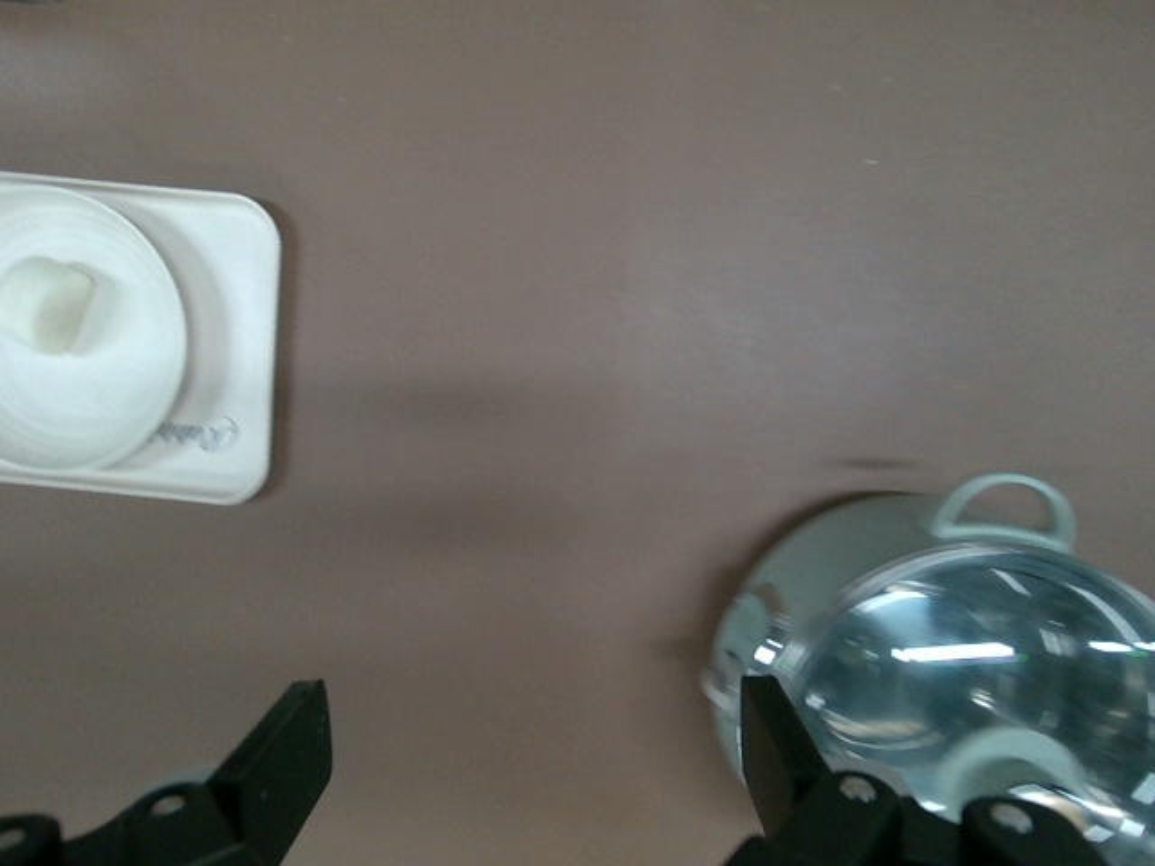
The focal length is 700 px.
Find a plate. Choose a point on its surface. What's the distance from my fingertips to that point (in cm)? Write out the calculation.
Where the fingertips would meet: at (535, 690), depth ≈ 16.4 cm
Plate: at (78, 410), depth ≈ 51.0 cm
Ahead = object depth - fingertip depth = 51.0 - 16.4 = 34.6 cm
Right of the fingertips ≈ -36.0 cm
Down from the fingertips ≈ -7.9 cm
Total distance = √(ahead² + right² + down²) = √(34.6² + (-36.0)² + (-7.9)²) = 50.6 cm
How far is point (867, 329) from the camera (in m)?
0.485
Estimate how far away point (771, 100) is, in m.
0.471
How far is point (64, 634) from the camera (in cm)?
53.1
